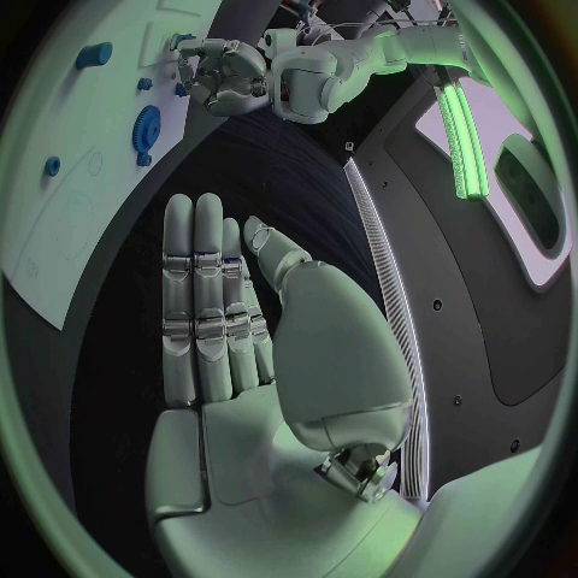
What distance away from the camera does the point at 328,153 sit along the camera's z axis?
93.23 inches

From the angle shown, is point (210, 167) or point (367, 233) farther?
point (367, 233)

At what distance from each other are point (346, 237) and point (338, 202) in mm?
460

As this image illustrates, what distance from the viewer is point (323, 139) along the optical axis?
2.424 meters

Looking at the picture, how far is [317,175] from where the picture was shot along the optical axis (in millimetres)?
1665

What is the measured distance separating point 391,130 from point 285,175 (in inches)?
78.37

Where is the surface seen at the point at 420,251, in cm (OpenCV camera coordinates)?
(129.4, -28.6, 121.8)

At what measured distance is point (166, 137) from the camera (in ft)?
0.733

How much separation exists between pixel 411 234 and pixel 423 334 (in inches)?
31.96

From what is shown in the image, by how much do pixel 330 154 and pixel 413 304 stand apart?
93.55 inches

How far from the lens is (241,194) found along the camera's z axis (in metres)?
0.899

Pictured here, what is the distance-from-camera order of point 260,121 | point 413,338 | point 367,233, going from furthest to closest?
1. point 367,233
2. point 260,121
3. point 413,338

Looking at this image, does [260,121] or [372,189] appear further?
[372,189]

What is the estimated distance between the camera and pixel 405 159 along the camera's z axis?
1468 mm

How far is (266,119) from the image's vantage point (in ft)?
5.057

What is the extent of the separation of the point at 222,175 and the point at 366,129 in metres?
2.793

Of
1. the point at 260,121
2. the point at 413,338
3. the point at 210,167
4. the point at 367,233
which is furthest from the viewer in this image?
the point at 367,233

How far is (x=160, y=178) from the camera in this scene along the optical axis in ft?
0.945

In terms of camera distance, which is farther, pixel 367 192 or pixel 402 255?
pixel 367 192

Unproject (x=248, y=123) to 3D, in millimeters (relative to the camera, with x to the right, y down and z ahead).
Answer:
(-355, -1306, 1273)

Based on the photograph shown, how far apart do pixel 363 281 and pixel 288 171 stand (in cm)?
103.1

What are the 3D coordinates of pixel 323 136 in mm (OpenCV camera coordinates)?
(690, -2179, 2394)

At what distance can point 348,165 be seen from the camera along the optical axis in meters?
2.537
